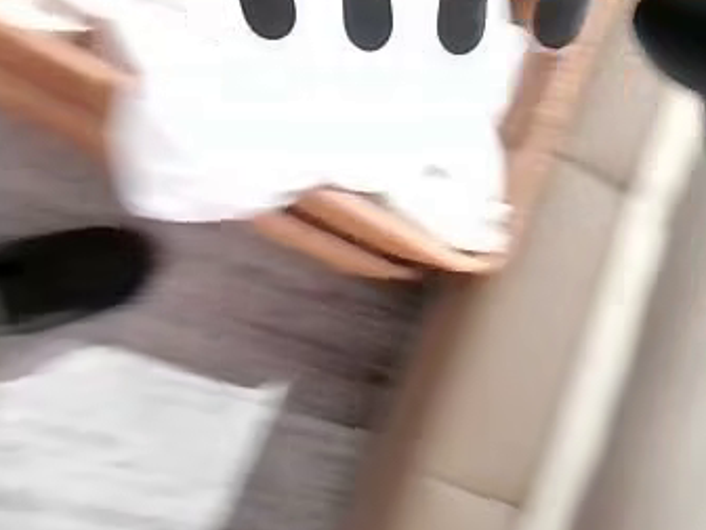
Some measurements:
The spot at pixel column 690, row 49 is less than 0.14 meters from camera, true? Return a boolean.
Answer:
true
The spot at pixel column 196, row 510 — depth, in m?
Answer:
0.60 meters
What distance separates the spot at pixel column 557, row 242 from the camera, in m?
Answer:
0.42 meters
